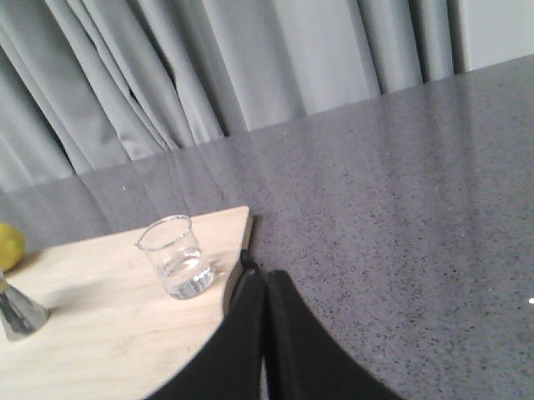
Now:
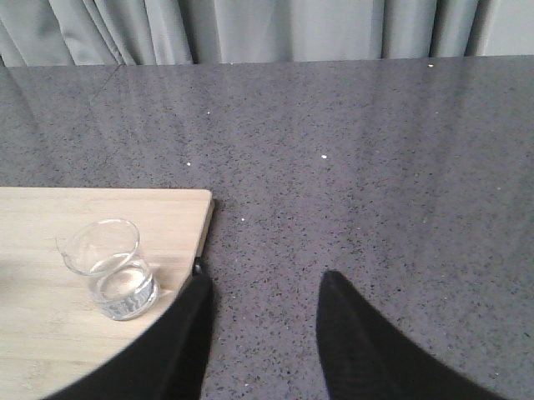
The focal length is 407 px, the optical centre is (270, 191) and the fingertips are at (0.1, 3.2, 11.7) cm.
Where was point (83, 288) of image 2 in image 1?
[154, 286]
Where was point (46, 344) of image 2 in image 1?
[129, 325]
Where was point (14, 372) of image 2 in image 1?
[107, 347]
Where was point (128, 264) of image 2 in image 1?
[188, 255]
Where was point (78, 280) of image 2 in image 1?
[150, 281]
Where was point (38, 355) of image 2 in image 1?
[124, 333]
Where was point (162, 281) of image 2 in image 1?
[216, 268]
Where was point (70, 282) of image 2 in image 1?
[143, 285]
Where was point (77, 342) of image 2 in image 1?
[153, 319]
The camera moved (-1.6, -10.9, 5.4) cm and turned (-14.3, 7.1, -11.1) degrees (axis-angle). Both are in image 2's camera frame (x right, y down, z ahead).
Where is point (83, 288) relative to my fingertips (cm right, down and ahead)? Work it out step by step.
In image 1: (154, 286)
Lens distortion: small
Corrected for the turn = (154, 286) rotated by (14.3, -7.1, 11.1) degrees = (93, 156)
Parallax in y = 156 - 288 = -132 px
Pixels from centre = 156 - 191 = -35 px
Depth = (focal length * move down - pixels from centre * move ahead) / parallax = (407 * (-10.9) - (-35) * 5.4) / (-132) = (-4436.3 - (-189)) / (-132) = -4247.3 / (-132) = 32.2 cm
Right of the camera ~ -14.6 cm
Down from the camera ~ 7.6 cm
Offset = (right, down, depth) - fingertips = (-14.6, 7.6, 32.2) - (0.1, 3.2, 11.7) = (-14.7, 4.4, 20.5) cm
Between the fingers? no
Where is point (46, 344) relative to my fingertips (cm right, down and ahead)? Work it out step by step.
In image 1: (129, 325)
Lens distortion: small
Corrected for the turn = (129, 325) rotated by (14.3, -7.1, 11.1) degrees = (63, 189)
Parallax in y = 189 - 344 = -155 px
Pixels from centre = 189 - 191 = -2 px
Depth = (focal length * move down - pixels from centre * move ahead) / parallax = (407 * (-10.9) - (-2) * 5.4) / (-155) = (-4436.3 - (-10.8)) / (-155) = -4425.5 / (-155) = 28.6 cm
Right of the camera ~ -15.5 cm
Down from the camera ~ 10.6 cm
Offset = (right, down, depth) - fingertips = (-15.5, 10.6, 28.6) - (0.1, 3.2, 11.7) = (-15.6, 7.4, 16.9) cm
Between the fingers? no
